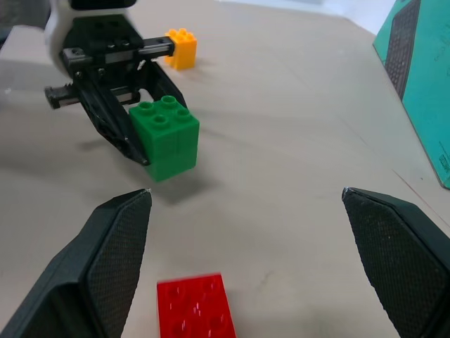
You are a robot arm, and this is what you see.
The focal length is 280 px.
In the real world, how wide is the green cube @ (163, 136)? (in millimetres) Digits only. 36
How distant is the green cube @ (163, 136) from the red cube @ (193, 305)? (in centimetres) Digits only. 9.0
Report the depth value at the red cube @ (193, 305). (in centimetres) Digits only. 12.2
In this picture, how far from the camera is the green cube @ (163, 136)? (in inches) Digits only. 6.3
